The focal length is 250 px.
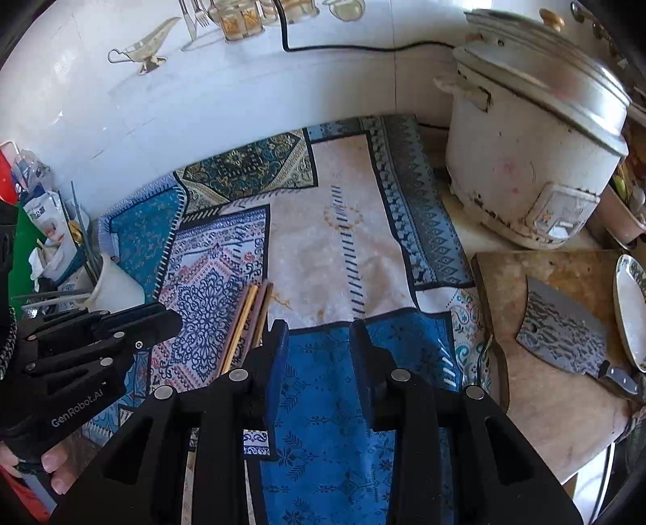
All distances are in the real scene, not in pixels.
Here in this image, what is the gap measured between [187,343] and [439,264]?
12.58 inches

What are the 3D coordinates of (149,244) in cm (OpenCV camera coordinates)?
(-29.8, -3.9, 37.5)

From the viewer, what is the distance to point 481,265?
24.0 cm

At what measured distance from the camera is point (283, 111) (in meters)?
0.326

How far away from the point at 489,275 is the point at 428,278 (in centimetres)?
7.5

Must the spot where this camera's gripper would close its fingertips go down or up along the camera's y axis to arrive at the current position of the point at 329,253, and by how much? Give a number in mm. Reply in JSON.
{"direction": "up", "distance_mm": 53}

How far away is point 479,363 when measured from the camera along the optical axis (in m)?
0.198

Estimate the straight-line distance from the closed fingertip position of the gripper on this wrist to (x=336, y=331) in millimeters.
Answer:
124

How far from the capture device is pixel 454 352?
216 millimetres

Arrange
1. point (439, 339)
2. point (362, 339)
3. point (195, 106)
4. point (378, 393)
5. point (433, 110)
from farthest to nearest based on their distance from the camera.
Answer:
point (433, 110) → point (195, 106) → point (439, 339) → point (362, 339) → point (378, 393)

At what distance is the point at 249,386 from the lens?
2.93 inches

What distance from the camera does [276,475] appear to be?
179mm

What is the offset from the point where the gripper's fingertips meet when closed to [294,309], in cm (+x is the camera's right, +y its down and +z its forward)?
(-2.5, 1.0, 14.1)

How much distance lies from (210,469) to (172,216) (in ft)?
1.501

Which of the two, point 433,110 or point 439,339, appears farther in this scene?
point 433,110

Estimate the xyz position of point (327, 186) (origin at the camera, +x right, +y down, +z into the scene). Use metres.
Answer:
(0.017, -0.122, 0.366)

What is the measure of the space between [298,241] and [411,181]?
0.187 metres

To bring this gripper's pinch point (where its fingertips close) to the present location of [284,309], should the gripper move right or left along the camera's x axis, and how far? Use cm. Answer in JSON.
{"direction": "left", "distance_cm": 3.6}

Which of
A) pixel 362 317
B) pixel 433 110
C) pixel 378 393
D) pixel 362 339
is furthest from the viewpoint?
pixel 433 110

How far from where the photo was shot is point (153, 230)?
393mm

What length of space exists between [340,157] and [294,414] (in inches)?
14.14

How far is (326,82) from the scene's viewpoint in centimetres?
28.8

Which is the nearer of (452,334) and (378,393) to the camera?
(378,393)

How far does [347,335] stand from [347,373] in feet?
0.128

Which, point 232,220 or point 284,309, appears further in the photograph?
point 232,220

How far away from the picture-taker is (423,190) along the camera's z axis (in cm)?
32.9

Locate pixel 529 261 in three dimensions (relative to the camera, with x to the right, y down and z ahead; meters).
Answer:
(0.267, -0.006, 0.226)
